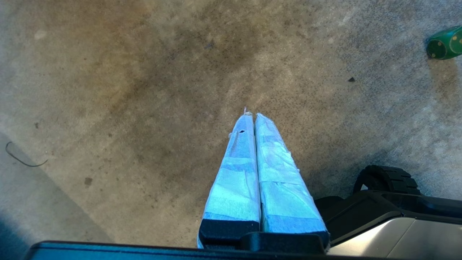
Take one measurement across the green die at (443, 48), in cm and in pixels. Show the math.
True span ≈ 5.6 cm
Edge pixels: (443, 30), (443, 59)
Apparent span = 59 - 30 = 29 px
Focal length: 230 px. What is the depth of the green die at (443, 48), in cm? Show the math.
Distance = focal length * true span / apparent span = 230 * 5.6 / 29 = 44.4 cm
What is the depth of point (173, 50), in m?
0.498
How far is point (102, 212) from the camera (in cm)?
59.4
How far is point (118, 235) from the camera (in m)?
0.609
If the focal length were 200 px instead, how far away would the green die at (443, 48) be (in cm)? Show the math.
Distance = focal length * true span / apparent span = 200 * 5.6 / 29 = 38.6 cm
